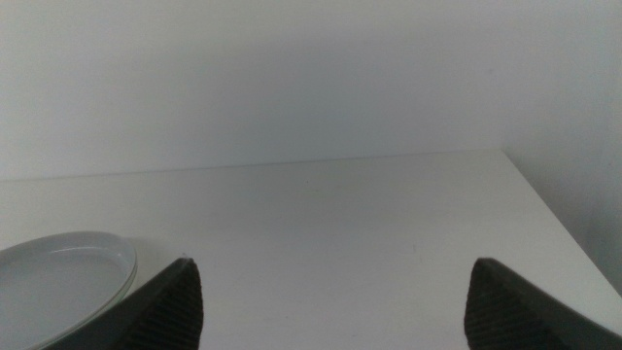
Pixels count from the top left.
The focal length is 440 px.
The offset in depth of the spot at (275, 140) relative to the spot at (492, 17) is 0.091 metres.
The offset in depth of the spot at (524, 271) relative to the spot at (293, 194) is -0.171 metres.
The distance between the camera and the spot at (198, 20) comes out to 0.572 metres.
